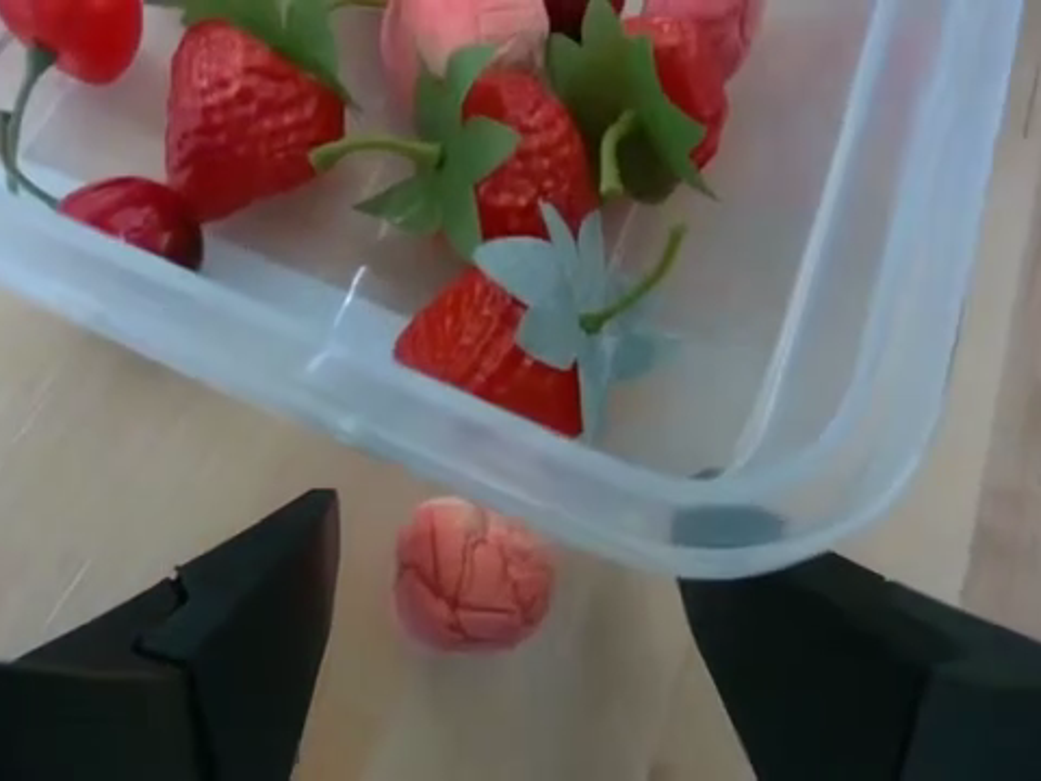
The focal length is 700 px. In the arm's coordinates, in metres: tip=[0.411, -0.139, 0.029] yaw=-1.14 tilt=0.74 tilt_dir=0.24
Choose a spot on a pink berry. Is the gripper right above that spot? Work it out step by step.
Pink berry: pixel (473, 573)
Where the gripper would land: (509, 519)
Error right in the image ≈ -0.006 m
Error up in the image ≈ -0.008 m
Image right, in the arm's axes = (cos(yaw), sin(yaw)) = (cos(-1.14), sin(-1.14)) = (0.418, -0.909)
Image up, in the arm's axes = (-sin(yaw), cos(yaw)) = (0.909, 0.418)
Move = error right · image right + error up · image up = -0.006 · (0.418, -0.909) + (-0.008) · (0.909, 0.418) = (-0.010, 0.002) m
New position = tip + move = (0.411, -0.139) + (-0.010, 0.002) = (0.401, -0.137) m
Distance to move = √((-0.010)² + 0.002²) = 0.010 m
Lined up (within 0.02 m)? 0.010 < 0.02, so yes
